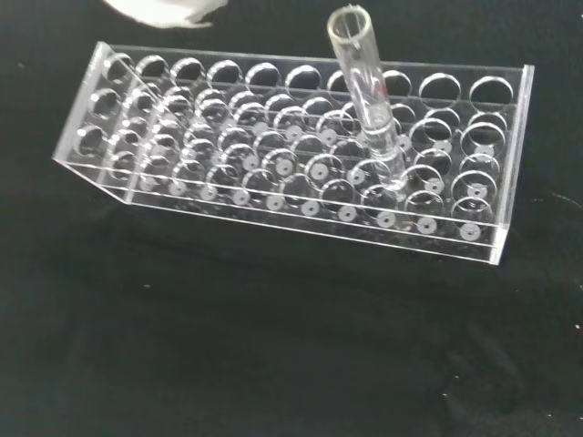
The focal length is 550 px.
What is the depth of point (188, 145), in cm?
34.0
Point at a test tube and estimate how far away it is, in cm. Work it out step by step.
Position in the image: (368, 101)
Endpoints: (351, 99), (385, 88)
Apparent size = sqrt((385 - 351)^2 + (99 - 88)^2) = 36 px
Actual size: about 1.5 cm
Distance = focal length * actual size / apparent size = 550 * 1.5 / 36 = 22.9 cm
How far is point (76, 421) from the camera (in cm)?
34.2
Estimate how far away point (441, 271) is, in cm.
31.4
